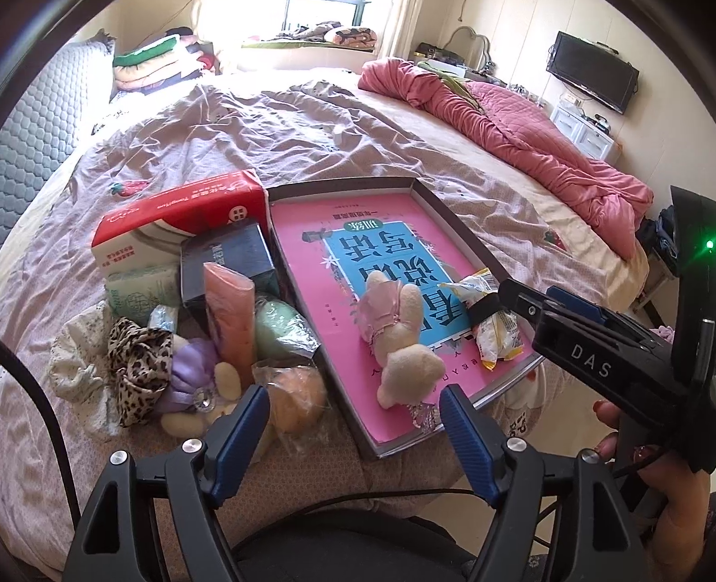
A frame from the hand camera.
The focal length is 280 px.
### How far into the scene is point [509, 411], counting from the camera? I need it in centimetres. Number only.
23.0

### What's the distance from my viewpoint to point [357, 333]? I need it in centimetres. Number only.
23.9

### Need depth of point [528, 177] from the camera. I need it in centimetres. Number only.
66.7

### If I'm looking through this camera, how far away is point [212, 110]? I need it in centimetres. Number only.
53.6

### How far does the camera sit from point [570, 212]? I need it in centimetres. Number only.
58.0

### Need depth of point [279, 160] from the camera. I need it in centimetres. Number only.
44.0

